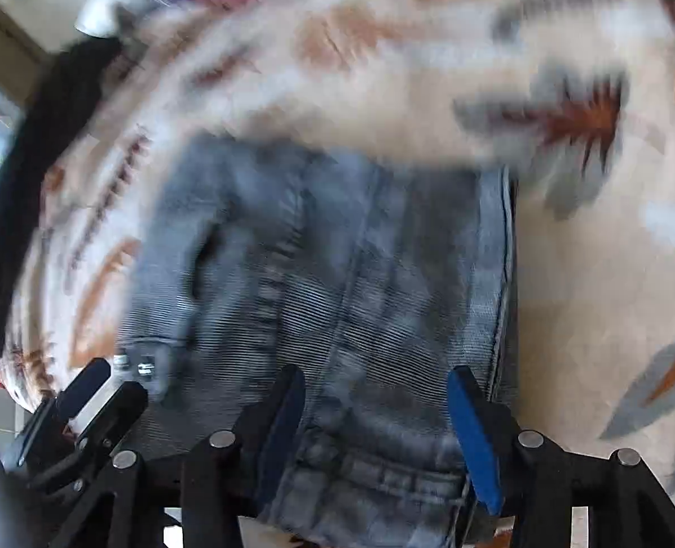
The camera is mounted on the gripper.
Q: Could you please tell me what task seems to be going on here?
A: A gripper seems to be folding or handling a denim garment on a patterned blanket.
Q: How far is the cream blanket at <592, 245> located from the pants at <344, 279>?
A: Approximately 5.3 inches
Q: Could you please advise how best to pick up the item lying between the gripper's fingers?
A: Grip several layers together and lift gently.
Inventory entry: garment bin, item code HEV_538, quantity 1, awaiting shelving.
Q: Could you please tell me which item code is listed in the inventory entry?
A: The item code listed is HEV_538.
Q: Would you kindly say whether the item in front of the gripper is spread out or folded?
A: It appears to be folded into a compact bundle.
